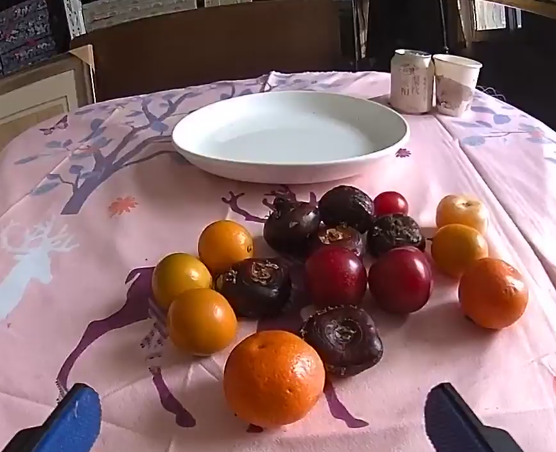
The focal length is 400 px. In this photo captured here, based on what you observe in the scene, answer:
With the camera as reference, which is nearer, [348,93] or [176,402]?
[176,402]

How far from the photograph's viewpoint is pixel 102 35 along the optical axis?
1128 mm

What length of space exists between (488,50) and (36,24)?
1.619 metres

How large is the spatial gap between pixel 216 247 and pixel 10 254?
21.0 cm

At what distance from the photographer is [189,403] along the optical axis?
0.185 meters

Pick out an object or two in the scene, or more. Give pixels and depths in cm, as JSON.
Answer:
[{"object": "fruits", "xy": [331, 273], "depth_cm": 22.3}, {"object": "white plate", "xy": [291, 139], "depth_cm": 45.8}, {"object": "can", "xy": [413, 82], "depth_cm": 52.0}]

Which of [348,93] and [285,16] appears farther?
[285,16]

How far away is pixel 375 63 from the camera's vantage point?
1209 millimetres

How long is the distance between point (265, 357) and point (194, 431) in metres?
0.056

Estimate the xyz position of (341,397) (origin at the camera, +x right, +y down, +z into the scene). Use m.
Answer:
(0.033, 0.086, 0.185)

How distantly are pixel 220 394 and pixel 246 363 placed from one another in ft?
0.136

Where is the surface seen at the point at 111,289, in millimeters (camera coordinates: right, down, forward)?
(-120, 43, 264)

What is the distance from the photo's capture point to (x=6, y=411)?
17.5 centimetres

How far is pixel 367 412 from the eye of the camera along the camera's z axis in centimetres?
17.5

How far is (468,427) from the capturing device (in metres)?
0.077

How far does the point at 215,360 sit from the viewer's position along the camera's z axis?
21.0 centimetres

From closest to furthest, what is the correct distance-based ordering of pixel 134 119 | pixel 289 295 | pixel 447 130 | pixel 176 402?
pixel 176 402
pixel 289 295
pixel 447 130
pixel 134 119

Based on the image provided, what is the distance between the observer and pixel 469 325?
0.709 feet
